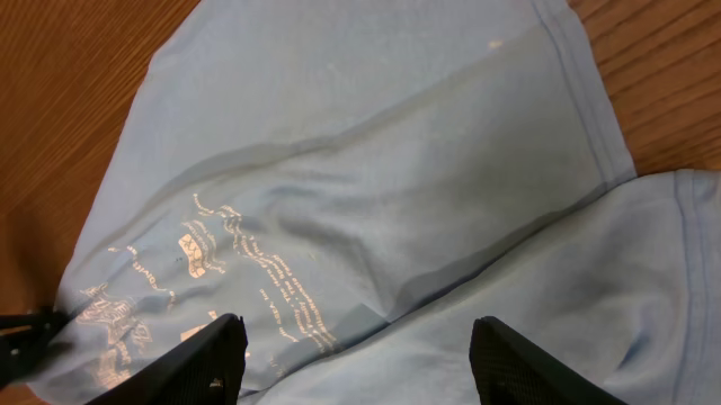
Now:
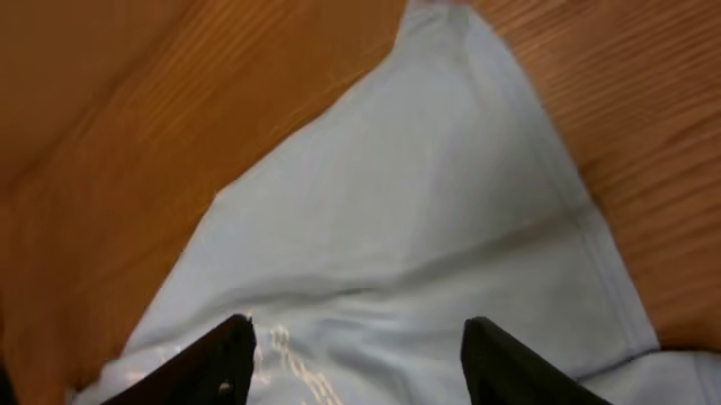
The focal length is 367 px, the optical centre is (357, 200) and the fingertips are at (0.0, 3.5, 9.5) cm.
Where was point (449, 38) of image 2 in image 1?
out of view
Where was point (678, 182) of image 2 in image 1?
out of view
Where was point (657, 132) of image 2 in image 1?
out of view
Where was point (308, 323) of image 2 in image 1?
[257, 195]
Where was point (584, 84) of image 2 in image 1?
out of view
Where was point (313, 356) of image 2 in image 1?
[265, 229]
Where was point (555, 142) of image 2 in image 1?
out of view
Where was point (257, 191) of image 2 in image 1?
[194, 51]
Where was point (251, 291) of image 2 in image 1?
[197, 174]
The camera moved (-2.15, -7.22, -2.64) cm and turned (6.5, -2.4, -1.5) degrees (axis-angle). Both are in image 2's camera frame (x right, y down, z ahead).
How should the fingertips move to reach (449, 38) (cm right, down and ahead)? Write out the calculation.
In image 1: out of view, so can't triangulate
Depth: about 23.2 cm
Right of the camera: about 5.9 cm
Down from the camera: about -10.4 cm
Offset = (right, down, depth) - fingertips = (5.9, -10.4, 23.2) - (0.0, 3.5, 9.5) = (5.9, -13.9, 13.7) cm
Between the fingers? no
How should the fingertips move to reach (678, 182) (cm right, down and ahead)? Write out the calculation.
In image 1: out of view, so can't triangulate
Depth: about 19.4 cm
Right of the camera: about 17.2 cm
Down from the camera: about -1.0 cm
Offset = (right, down, depth) - fingertips = (17.2, -1.0, 19.4) - (0.0, 3.5, 9.5) = (17.2, -4.5, 9.9) cm
Between the fingers? no
